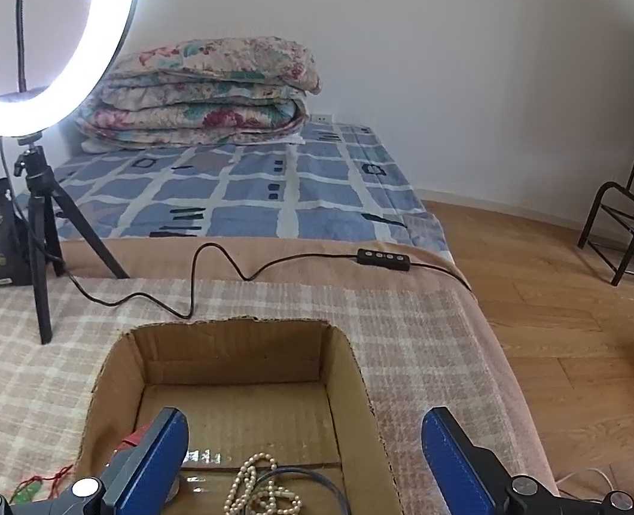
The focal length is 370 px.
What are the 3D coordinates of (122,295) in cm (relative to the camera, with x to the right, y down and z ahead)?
(-21.8, 3.6, 37.3)

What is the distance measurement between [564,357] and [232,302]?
893mm

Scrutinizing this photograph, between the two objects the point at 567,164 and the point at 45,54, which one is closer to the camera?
the point at 45,54

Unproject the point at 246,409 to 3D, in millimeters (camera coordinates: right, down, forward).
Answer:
(-53, 114, 258)

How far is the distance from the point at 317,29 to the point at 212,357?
136.7 cm

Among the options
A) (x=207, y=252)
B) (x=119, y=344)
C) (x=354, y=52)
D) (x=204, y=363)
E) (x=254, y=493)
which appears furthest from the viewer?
(x=354, y=52)

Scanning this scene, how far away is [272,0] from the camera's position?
116.0 cm

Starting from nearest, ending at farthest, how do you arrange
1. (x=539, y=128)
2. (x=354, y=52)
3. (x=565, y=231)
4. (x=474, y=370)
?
(x=474, y=370)
(x=354, y=52)
(x=539, y=128)
(x=565, y=231)

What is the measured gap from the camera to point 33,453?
0.638 feet

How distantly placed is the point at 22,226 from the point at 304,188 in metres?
0.509

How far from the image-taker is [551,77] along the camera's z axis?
125.3cm

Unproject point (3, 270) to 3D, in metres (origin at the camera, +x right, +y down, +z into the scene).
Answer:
(-0.411, -0.003, 0.356)

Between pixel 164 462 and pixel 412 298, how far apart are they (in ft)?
1.155

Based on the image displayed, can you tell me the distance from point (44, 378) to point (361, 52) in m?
1.439

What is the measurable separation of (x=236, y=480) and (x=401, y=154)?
1.480 meters

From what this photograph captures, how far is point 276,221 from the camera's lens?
58.4 centimetres

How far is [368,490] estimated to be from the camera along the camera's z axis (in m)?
0.181

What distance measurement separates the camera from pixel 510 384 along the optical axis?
319 millimetres

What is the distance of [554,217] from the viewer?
1.607m

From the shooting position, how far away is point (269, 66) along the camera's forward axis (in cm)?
85.5

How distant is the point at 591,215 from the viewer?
1.338 metres

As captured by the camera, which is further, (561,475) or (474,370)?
(561,475)

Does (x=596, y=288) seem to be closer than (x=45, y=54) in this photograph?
No
